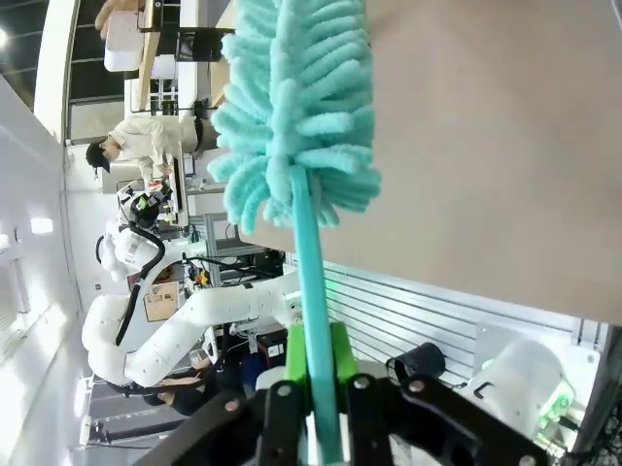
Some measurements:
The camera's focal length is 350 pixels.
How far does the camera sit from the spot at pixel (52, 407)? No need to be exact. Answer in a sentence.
The estimated depth of the spot at pixel (52, 407) from the camera is 282 cm.

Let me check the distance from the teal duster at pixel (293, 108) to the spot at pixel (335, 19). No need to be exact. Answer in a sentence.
Going straight from the teal duster at pixel (293, 108) to the spot at pixel (335, 19) covers 6 cm.

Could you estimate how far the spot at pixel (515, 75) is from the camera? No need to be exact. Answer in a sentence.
The spot at pixel (515, 75) lies at roughly 30 cm from the camera.

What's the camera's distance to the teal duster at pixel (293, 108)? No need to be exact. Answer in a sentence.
The teal duster at pixel (293, 108) has a depth from the camera of 14 cm.

